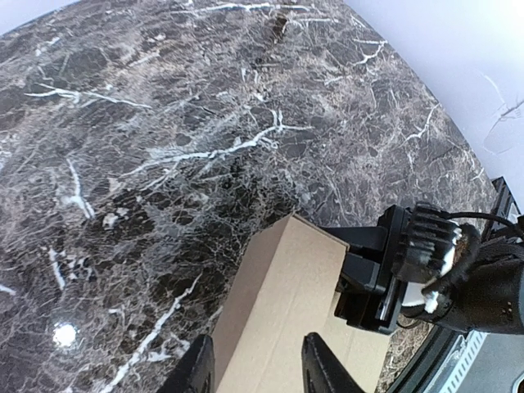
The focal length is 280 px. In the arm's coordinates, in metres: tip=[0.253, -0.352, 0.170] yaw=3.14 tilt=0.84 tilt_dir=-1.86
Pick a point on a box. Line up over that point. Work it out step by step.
Box: pixel (282, 298)
Going straight down, the gripper lands at: (208, 321)
Offset right in the picture ≈ 0.034 m
Offset up in the picture ≈ 0.019 m
Picture right, in the arm's axes = (cos(yaw), sin(yaw)) = (cos(3.14), sin(3.14)) = (-1.000, 0.002)
Picture up, in the arm's axes = (-sin(yaw), cos(yaw)) = (-0.002, -1.000)
Move = offset right · picture right + offset up · picture up = 0.034 · (-1.000, 0.002) + 0.019 · (-0.002, -1.000) = (-0.034, -0.019) m
Target = tip + move = (0.253, -0.352) + (-0.034, -0.019) = (0.219, -0.371) m
Length of the move = √((-0.034)² + (-0.019)²) = 0.039 m
Lined up to begin with (within 0.02 m)? 0.039 ≥ 0.02, so no
